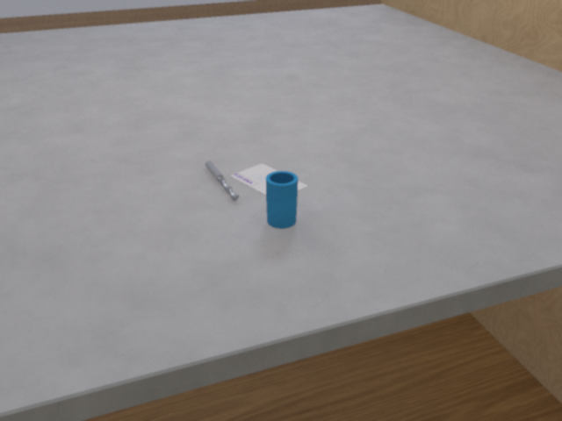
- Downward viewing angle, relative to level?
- 30 degrees
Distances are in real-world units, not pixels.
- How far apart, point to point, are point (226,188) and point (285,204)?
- 11.0 cm
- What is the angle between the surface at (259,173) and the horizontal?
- 0 degrees
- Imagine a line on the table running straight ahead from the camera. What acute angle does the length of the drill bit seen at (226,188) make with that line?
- 25 degrees
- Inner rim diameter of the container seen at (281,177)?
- 2.6 cm
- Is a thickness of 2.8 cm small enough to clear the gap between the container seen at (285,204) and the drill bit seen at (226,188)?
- yes
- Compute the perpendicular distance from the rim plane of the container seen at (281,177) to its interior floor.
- 4.5 cm
